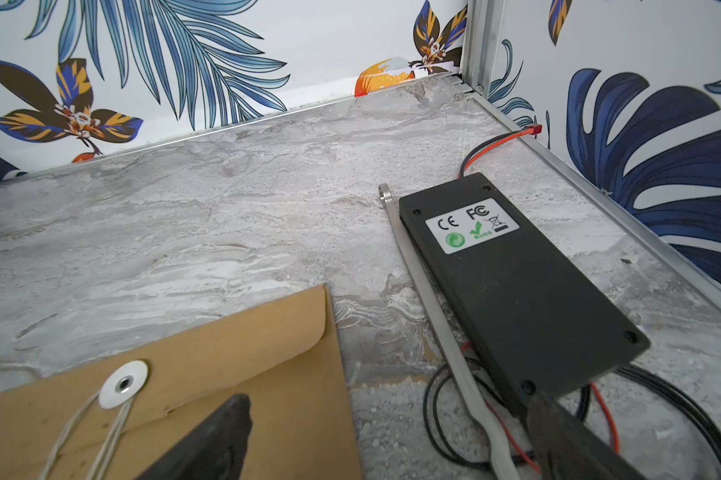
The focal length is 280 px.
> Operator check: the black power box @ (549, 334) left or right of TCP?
right
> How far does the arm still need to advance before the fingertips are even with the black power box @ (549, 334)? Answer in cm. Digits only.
4.7
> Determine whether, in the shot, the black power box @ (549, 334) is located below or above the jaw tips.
above
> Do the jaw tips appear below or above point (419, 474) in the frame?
above
